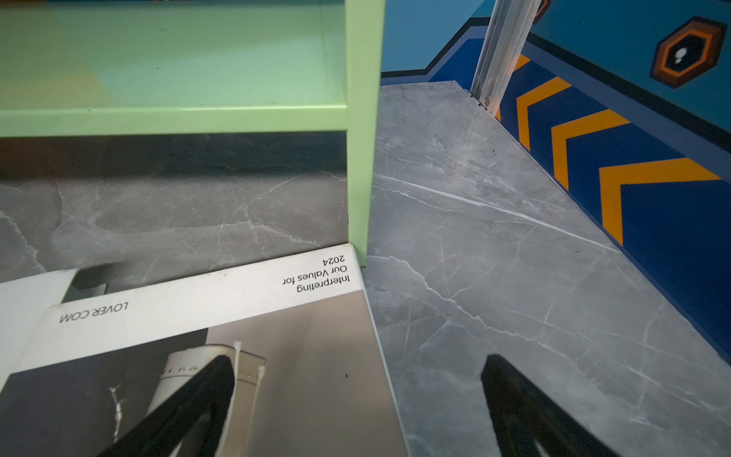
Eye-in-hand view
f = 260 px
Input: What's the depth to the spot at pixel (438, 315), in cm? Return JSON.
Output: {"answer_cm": 18.0}
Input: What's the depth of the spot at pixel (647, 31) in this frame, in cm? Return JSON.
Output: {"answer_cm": 23.5}
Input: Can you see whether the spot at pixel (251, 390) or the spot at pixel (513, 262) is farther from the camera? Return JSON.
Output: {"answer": "spot at pixel (513, 262)"}
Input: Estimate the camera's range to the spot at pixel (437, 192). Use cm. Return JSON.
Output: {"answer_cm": 25.7}
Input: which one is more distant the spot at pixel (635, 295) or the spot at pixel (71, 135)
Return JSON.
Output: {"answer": "spot at pixel (635, 295)"}
